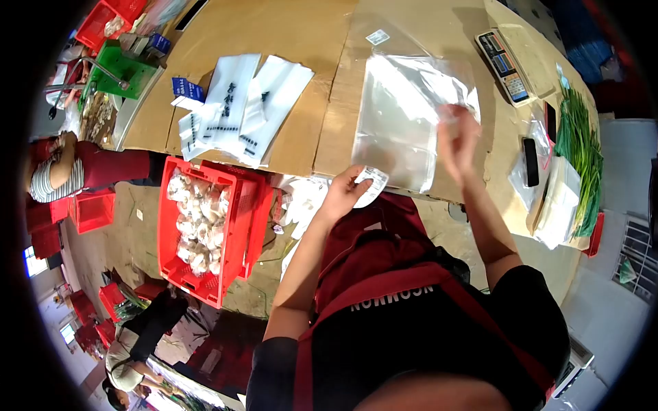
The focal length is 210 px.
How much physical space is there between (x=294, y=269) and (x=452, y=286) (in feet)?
0.894

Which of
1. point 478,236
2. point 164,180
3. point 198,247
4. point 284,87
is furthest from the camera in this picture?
point 198,247

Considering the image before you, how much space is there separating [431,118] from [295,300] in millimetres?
513

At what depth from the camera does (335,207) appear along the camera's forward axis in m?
0.384

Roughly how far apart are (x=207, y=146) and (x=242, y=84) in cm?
19.0

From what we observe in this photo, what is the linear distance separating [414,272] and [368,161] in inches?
12.25

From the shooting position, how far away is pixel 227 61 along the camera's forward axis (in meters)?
0.429

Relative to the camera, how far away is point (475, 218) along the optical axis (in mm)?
335

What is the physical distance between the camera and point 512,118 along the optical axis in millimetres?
495

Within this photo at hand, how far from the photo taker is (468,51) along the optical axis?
44.8 cm

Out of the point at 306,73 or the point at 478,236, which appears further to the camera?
the point at 306,73

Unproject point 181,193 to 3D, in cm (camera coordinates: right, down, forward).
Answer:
(-71.3, -5.3, 70.9)

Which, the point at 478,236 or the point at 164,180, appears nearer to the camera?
the point at 478,236

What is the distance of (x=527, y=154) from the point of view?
0.492 metres

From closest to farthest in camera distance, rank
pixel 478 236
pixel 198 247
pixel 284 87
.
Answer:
pixel 478 236 → pixel 284 87 → pixel 198 247

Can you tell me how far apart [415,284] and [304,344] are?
0.156 meters

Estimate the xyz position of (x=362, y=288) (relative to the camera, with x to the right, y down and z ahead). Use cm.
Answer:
(2.1, 10.8, 26.0)

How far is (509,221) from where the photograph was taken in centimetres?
54.8

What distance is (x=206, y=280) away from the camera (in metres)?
0.875

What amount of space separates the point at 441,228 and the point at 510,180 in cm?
103.1

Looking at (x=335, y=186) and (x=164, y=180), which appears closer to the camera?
(x=335, y=186)

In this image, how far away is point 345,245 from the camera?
1.723 feet

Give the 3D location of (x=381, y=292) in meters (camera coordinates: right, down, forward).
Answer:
(0.043, 0.107, 0.244)
